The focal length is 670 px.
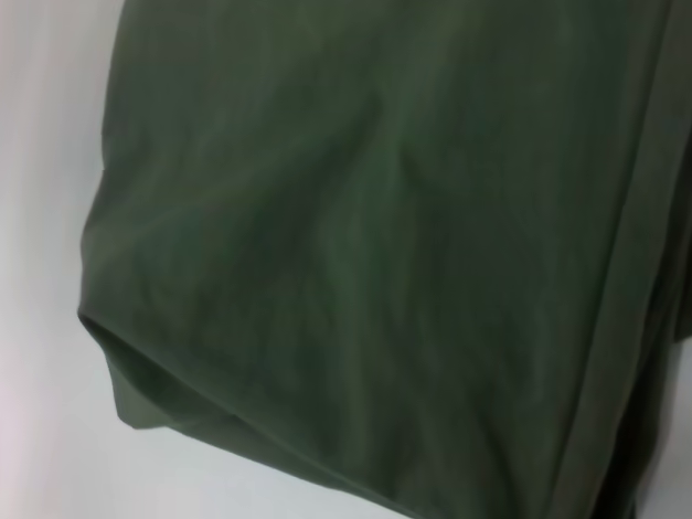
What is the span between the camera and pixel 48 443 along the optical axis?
0.40 m

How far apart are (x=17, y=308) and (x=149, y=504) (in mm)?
177

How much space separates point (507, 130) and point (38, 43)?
35.9 centimetres

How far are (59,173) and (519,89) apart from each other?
1.011 ft

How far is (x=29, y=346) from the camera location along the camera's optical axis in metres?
0.42

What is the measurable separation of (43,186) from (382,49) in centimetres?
27.4

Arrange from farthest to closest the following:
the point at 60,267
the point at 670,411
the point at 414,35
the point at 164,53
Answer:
the point at 60,267 > the point at 164,53 > the point at 414,35 > the point at 670,411

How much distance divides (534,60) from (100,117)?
272 mm

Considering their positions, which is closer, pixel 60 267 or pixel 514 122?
pixel 514 122

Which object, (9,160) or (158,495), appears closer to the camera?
(158,495)

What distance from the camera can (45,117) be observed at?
435 mm

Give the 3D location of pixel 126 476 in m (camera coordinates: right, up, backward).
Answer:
(-0.114, -0.113, -0.352)

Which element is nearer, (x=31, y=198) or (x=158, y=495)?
(x=158, y=495)

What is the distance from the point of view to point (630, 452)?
198mm

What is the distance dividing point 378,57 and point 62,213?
250mm

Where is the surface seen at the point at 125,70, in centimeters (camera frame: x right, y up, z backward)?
(-11.0, 9.4, -33.6)

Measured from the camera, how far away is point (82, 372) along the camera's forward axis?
38.4cm

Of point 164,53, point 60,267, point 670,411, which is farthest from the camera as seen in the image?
point 60,267

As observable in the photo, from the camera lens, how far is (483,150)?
0.733ft

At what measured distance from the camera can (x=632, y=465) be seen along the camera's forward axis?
19.8 cm

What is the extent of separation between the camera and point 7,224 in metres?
0.46

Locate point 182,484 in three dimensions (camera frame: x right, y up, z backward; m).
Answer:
(-0.078, -0.108, -0.324)

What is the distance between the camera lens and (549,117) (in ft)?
0.70
